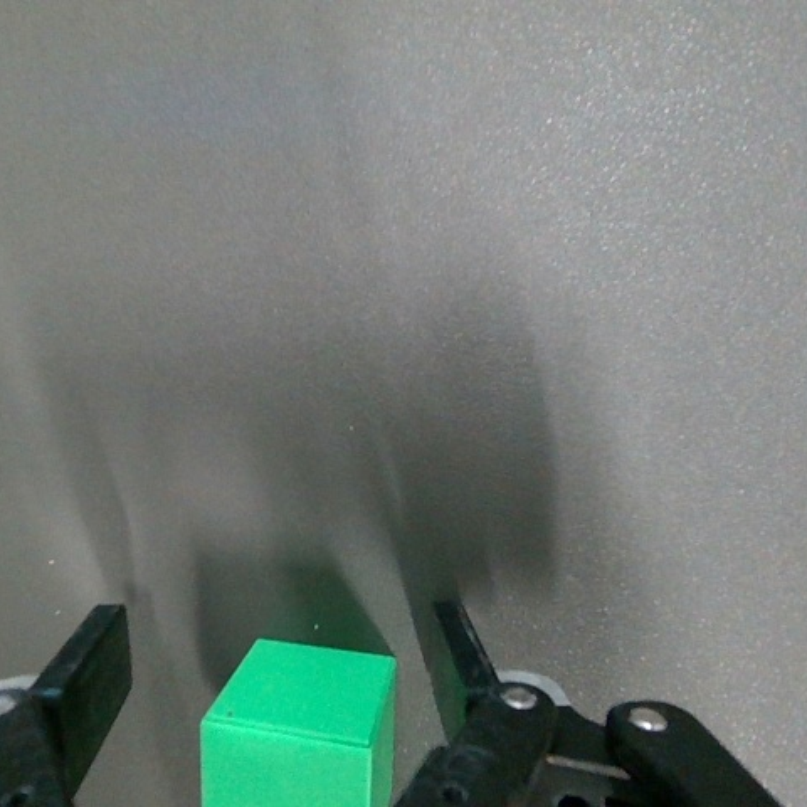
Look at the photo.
Prompt: How far should you strafe to line up with the green cube at x=296, y=732, in cm?
Response: That's 0.6 cm to the right.

